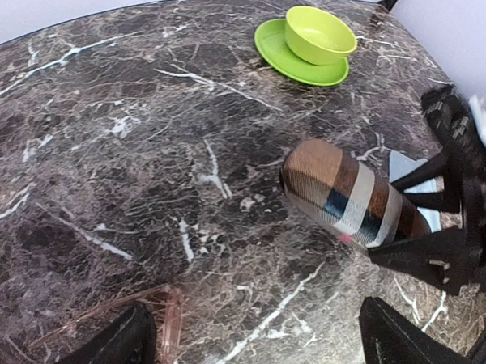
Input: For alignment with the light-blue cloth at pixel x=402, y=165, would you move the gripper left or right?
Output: Easy: right.
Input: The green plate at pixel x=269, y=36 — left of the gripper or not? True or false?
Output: false
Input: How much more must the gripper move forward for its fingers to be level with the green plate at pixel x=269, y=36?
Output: 37.1 cm or so.
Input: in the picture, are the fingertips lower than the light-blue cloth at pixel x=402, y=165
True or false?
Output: True.
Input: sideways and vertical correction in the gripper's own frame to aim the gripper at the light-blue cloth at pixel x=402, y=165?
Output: Go 20.8 cm right and 5.0 cm down.
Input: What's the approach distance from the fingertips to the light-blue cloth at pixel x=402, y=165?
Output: 26.6 cm ahead.
